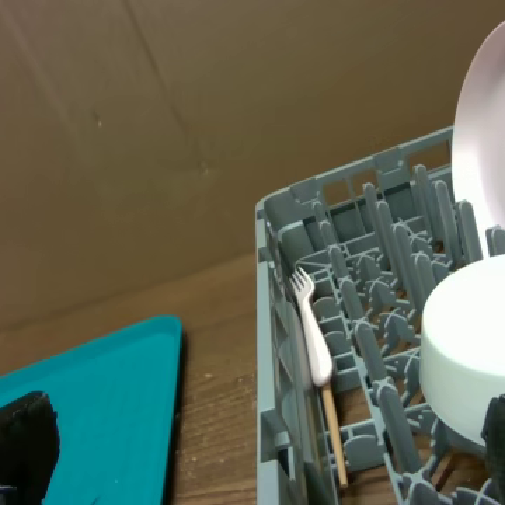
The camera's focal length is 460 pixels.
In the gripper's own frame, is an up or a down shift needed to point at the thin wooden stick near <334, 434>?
down

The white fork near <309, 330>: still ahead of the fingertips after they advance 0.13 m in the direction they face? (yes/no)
yes

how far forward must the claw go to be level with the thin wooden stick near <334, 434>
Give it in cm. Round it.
about 15 cm

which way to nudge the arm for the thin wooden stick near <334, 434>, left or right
right

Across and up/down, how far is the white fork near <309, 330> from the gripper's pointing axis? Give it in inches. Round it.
right by 1 in and down by 6 in

